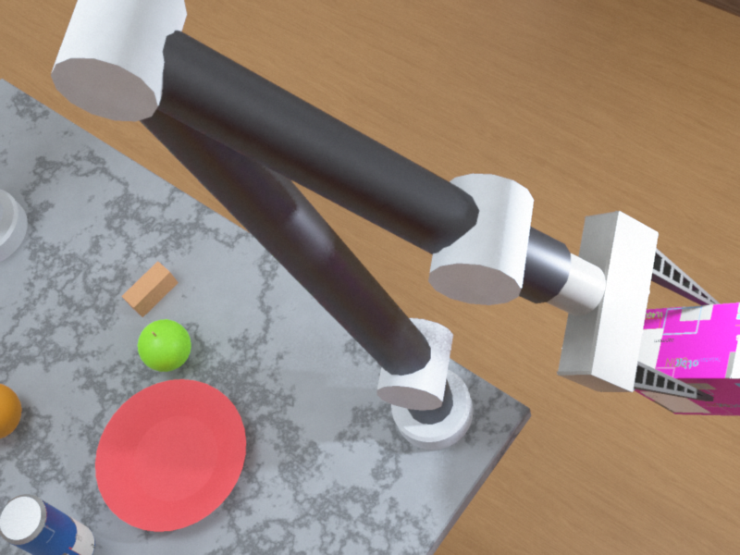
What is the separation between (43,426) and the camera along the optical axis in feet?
4.39

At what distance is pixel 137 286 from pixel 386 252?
1.07m

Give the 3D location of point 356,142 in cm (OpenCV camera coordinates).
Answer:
(-0.9, -9.1, 74.5)

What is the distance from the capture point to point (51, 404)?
4.426ft

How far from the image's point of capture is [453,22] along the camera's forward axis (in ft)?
8.63

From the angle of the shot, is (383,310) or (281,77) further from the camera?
(281,77)

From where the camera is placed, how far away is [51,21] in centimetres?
288.1

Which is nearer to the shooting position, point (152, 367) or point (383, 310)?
point (383, 310)

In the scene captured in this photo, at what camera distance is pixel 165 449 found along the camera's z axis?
1.29 metres

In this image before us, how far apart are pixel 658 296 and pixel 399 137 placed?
68.9 cm

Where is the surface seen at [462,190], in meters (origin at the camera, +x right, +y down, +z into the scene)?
(0.066, -0.063, 0.791)

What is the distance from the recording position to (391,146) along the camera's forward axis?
8.217 ft

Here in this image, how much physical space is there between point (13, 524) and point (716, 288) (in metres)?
1.52

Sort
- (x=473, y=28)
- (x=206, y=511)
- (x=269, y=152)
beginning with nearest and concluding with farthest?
(x=269, y=152) < (x=206, y=511) < (x=473, y=28)

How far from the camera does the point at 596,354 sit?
33.45 inches

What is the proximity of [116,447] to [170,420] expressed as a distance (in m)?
0.07

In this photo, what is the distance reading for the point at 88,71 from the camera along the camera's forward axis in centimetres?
67.3
